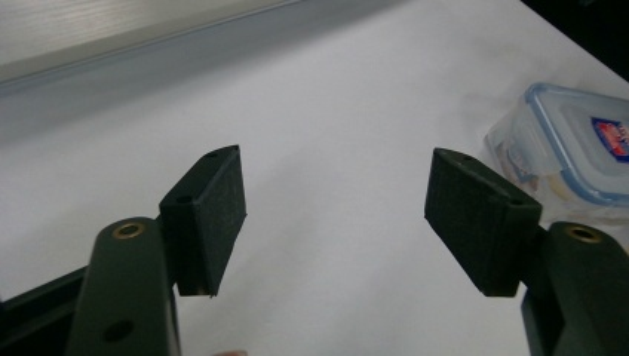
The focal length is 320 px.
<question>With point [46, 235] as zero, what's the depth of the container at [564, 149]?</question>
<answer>53 mm</answer>
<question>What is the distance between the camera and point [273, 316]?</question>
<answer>148 mm</answer>
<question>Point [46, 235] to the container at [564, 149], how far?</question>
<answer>273 mm</answer>
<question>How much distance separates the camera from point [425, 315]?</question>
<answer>170 mm</answer>
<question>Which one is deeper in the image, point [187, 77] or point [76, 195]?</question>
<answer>point [187, 77]</answer>
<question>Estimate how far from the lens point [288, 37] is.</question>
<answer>250 mm</answer>
